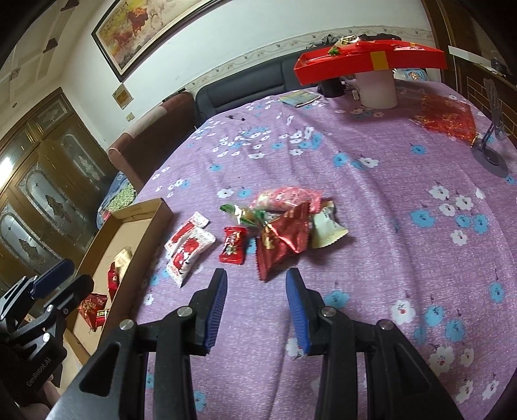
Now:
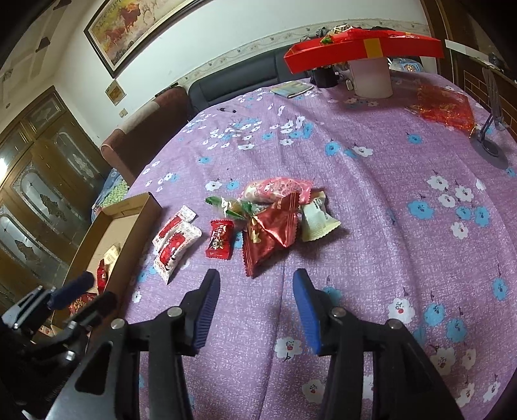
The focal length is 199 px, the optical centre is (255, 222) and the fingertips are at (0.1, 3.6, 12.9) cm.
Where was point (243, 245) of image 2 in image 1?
[256, 250]
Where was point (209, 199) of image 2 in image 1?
[223, 206]
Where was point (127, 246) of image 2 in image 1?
[140, 250]
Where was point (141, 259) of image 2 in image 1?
[153, 263]
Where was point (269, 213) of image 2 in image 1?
[282, 221]
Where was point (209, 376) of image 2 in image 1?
[222, 374]
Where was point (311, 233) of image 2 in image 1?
[321, 240]
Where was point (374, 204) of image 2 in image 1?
[379, 214]
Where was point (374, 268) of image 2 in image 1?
[378, 273]
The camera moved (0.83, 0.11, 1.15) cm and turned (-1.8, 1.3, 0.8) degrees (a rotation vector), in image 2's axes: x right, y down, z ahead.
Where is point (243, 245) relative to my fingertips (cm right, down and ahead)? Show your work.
Match in image 1: (256, 250)
Lens distortion: small
With the camera's turn undone = (256, 250) rotated by (1.8, -1.3, -0.8) degrees = (252, 244)
Shift in x = 252 - 243 = 9 px, too small to triangulate
Depth: about 18.1 cm
Right of the camera = (x - centre x) * depth / focal length = (243 - 255) * 18.1 / 199 = -1.1 cm
Down from the camera = (y - centre y) * depth / focal length = (245 - 222) * 18.1 / 199 = 2.1 cm
Offset = (right, down, depth) - fingertips = (-1.1, 2.1, 18.1) - (0.1, 3.6, 12.9) = (-1.2, -1.5, 5.2) cm
Between the fingers? no
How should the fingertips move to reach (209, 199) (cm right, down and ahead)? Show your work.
Match in image 1: (223, 206)
Lens distortion: small
With the camera's turn undone = (223, 206) rotated by (1.8, -1.3, -0.8) degrees = (218, 200)
Shift in x = 218 - 209 = 9 px, too small to triangulate
Depth: about 21.8 cm
Right of the camera = (x - centre x) * depth / focal length = (209 - 255) * 21.8 / 199 = -5.0 cm
Down from the camera = (y - centre y) * depth / focal length = (199 - 222) * 21.8 / 199 = -2.5 cm
Offset = (right, down, depth) - fingertips = (-5.0, -2.5, 21.8) - (0.1, 3.6, 12.9) = (-5.1, -6.1, 8.9) cm
Between the fingers? no
